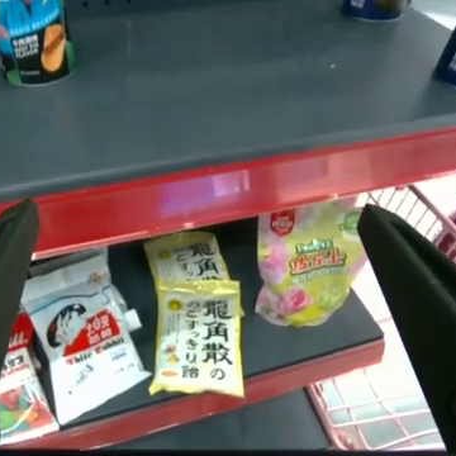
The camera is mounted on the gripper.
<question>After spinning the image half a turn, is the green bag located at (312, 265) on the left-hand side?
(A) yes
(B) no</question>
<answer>A</answer>
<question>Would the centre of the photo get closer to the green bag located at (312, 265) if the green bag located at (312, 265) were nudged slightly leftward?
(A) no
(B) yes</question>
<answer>B</answer>
